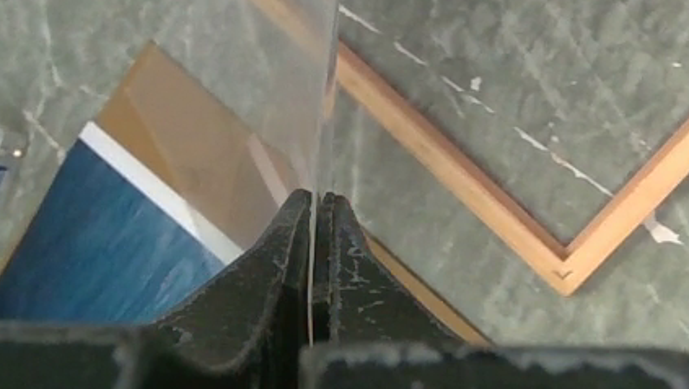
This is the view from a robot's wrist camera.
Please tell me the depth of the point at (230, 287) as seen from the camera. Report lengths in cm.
9.5 cm.

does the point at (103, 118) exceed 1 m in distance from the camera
Nope.

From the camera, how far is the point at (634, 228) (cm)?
41.1 cm.

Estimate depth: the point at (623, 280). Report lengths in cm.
41.3 cm.

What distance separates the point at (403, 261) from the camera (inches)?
18.2 in.

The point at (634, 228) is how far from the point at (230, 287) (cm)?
36.6 cm.

